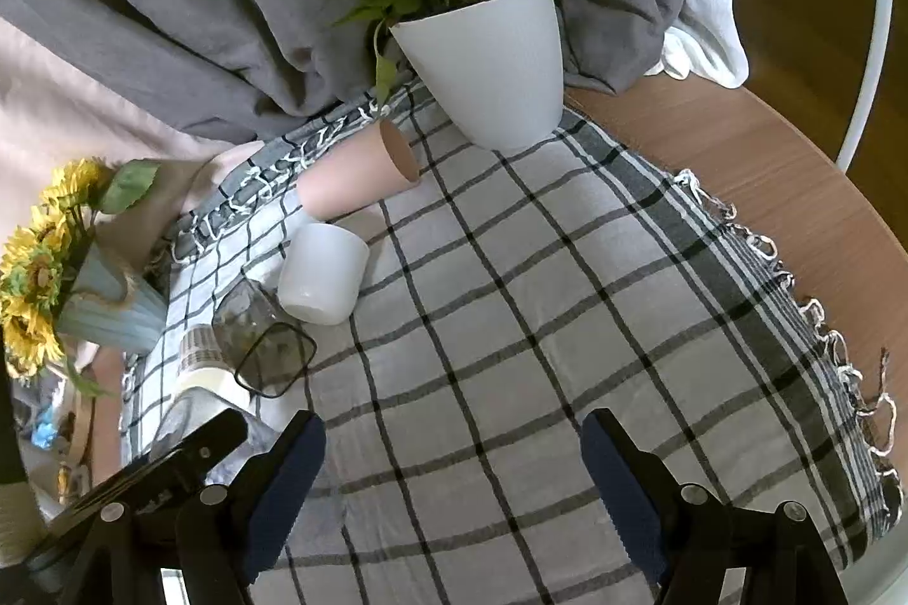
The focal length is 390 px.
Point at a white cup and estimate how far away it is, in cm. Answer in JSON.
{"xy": [325, 265], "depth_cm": 28.1}
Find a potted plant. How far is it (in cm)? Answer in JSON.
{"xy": [469, 10], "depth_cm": 20.9}
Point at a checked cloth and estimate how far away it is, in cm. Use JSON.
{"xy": [547, 283], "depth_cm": 26.5}
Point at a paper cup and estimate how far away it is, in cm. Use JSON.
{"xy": [374, 165], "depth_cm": 31.9}
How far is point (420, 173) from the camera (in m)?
0.371
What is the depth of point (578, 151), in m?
0.309
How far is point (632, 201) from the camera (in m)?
0.267
